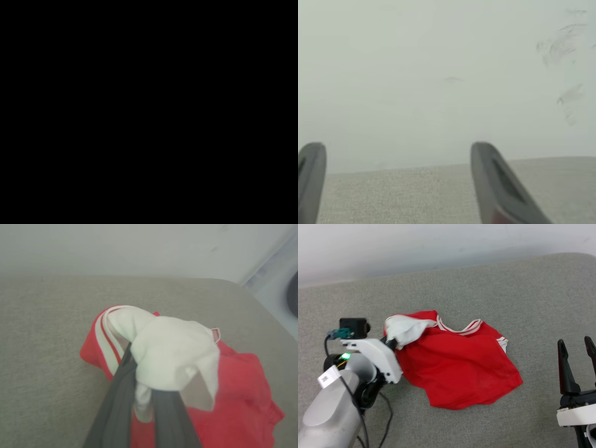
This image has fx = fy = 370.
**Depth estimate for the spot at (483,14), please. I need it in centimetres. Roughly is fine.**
62

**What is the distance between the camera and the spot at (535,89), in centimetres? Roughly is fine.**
68

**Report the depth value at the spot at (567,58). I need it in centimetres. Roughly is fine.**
67

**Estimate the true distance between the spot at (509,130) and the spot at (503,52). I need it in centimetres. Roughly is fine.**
14

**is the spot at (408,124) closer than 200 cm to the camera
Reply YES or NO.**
YES

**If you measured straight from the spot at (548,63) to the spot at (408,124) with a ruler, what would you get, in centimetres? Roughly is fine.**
27

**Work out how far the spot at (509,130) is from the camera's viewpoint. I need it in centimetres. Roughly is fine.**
70

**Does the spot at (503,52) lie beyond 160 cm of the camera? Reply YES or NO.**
NO

